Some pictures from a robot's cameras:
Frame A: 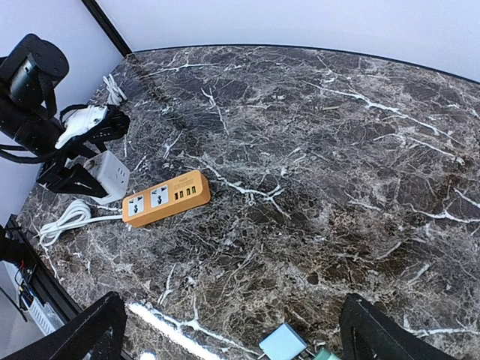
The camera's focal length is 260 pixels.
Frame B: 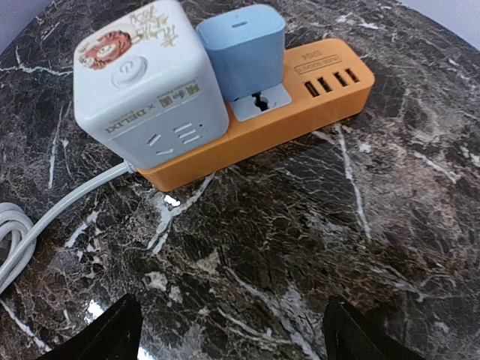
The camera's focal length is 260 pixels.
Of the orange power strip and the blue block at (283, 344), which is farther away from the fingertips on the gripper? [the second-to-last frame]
The orange power strip.
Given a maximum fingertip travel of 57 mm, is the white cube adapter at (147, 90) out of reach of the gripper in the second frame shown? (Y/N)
Y.
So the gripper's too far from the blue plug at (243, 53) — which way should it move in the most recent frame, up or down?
Up.
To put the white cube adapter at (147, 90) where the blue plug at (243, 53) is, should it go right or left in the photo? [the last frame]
Right.
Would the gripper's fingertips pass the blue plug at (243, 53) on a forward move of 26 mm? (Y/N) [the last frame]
N.
